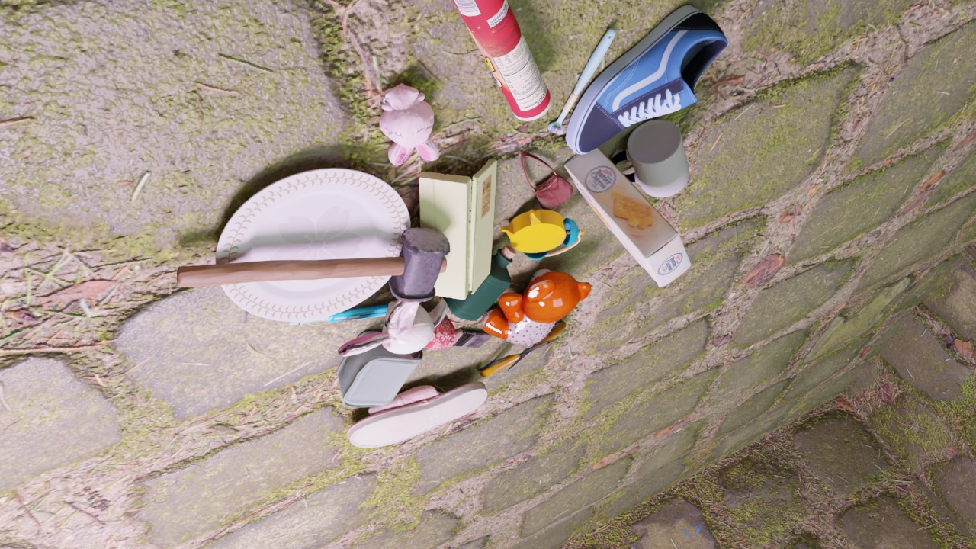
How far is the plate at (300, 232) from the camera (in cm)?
86.9
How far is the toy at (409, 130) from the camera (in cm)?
80.6
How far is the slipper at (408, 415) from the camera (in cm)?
129.6
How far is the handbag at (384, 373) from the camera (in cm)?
112.0
